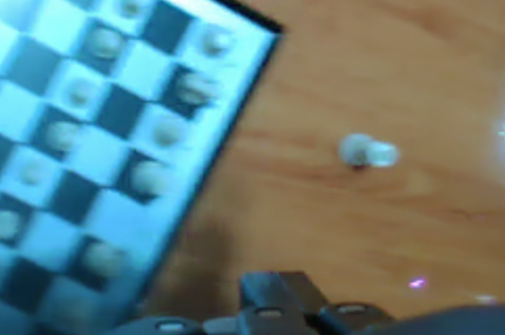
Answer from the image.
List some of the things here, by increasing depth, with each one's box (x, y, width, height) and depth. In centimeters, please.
- white chess piece: [46, 121, 34, 32], 43.5 cm
- white chess piece: [82, 241, 44, 40], 43.8 cm
- white chess piece: [88, 27, 36, 34], 43.8 cm
- white chess piece: [132, 161, 38, 36], 44.1 cm
- white chess piece: [178, 71, 40, 36], 44.3 cm
- white chess piece: [155, 115, 31, 32], 44.3 cm
- white chess piece: [203, 25, 30, 32], 44.7 cm
- white chess piece: [339, 134, 61, 34], 47.0 cm

